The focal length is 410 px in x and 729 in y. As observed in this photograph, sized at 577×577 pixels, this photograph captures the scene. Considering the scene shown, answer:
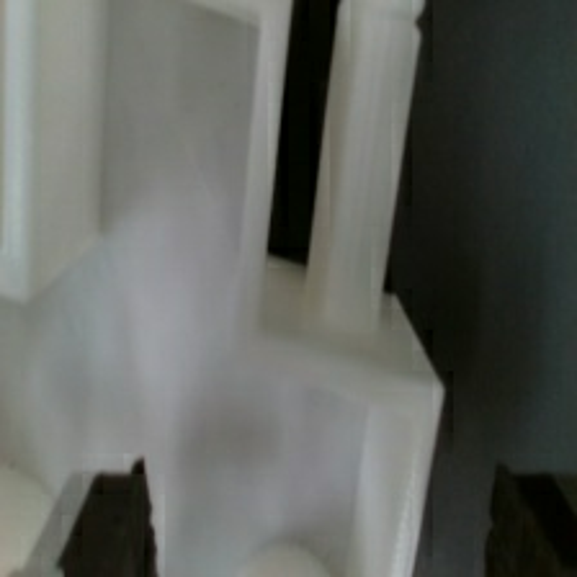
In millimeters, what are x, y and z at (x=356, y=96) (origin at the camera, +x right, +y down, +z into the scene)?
(11, -18, 70)

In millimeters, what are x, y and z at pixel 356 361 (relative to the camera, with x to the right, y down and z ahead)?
(10, 7, 65)

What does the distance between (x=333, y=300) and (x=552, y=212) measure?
55 mm

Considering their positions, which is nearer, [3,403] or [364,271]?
[364,271]

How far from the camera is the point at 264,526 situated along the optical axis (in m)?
0.10

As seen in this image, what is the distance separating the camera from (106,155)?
8.6 cm

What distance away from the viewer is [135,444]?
9.7 cm

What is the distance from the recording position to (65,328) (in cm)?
9.2

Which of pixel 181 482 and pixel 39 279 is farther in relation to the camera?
pixel 181 482

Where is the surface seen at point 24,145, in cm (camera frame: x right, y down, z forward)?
(-4.0, -1.2, 6.1)

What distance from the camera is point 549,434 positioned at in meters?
0.10

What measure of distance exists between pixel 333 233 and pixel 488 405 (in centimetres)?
5.2

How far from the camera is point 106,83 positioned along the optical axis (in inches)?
3.32

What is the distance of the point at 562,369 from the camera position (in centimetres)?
9.8

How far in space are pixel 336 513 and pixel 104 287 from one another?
0.203 feet

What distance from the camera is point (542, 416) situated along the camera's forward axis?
9.9 cm

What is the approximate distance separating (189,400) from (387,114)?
0.188 ft

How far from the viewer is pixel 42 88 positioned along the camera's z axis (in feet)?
0.21

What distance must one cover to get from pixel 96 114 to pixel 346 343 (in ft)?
0.18

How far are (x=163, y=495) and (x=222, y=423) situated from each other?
0.060ft

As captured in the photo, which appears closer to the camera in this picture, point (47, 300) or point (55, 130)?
point (55, 130)
